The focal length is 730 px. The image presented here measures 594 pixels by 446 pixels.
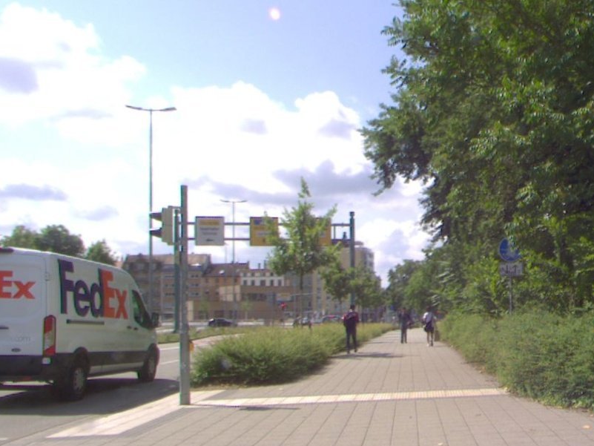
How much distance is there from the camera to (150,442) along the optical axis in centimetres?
872

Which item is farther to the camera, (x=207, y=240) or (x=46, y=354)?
(x=207, y=240)

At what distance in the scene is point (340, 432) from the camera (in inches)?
334

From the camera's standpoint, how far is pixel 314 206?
26.0m

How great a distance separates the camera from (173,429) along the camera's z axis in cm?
968

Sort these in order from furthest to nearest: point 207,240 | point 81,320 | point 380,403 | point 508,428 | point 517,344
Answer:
point 207,240 → point 81,320 → point 517,344 → point 380,403 → point 508,428

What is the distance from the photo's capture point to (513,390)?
11.5 metres

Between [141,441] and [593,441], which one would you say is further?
[141,441]

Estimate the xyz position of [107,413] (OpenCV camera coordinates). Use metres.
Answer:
(-2.88, 2.87, 11.94)

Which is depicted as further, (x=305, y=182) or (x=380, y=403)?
(x=305, y=182)

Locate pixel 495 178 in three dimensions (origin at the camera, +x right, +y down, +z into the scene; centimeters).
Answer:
(538, -124, 1957)

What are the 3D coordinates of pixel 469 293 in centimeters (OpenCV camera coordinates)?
(590, 227, 2447)

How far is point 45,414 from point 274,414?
12.2ft

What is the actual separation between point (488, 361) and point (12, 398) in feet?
30.2

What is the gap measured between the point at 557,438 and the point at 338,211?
60.8ft

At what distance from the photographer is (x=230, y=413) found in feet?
35.9

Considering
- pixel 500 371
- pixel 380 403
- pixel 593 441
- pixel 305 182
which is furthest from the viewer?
pixel 305 182

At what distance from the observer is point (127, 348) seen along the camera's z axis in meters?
15.9

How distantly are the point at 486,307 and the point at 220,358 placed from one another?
10.4 metres

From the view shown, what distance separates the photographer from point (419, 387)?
521 inches

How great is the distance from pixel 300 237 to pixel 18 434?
53.4 ft

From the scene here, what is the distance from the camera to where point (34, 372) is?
1252 cm

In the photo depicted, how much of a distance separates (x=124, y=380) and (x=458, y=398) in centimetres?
949
